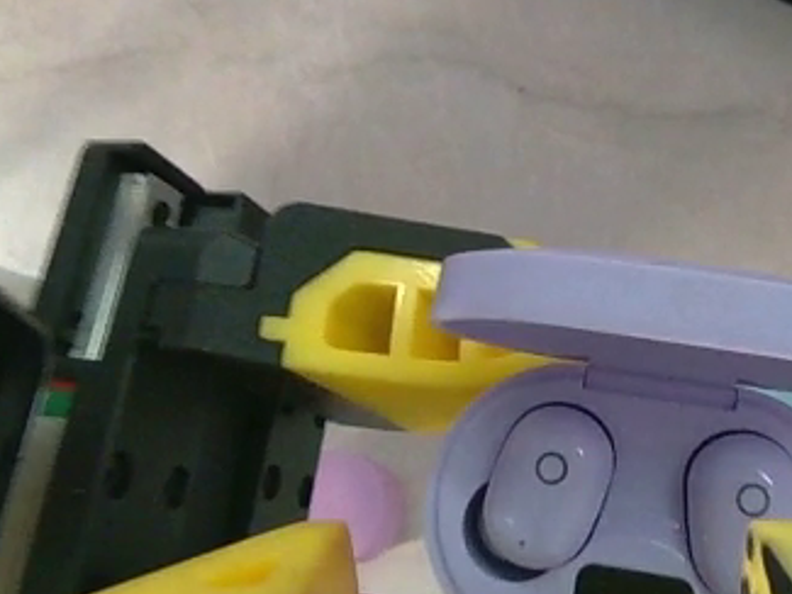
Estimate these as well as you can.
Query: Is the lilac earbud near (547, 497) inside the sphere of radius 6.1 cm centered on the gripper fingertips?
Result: Yes.
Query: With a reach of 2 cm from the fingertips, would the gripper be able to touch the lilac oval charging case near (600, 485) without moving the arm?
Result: No.
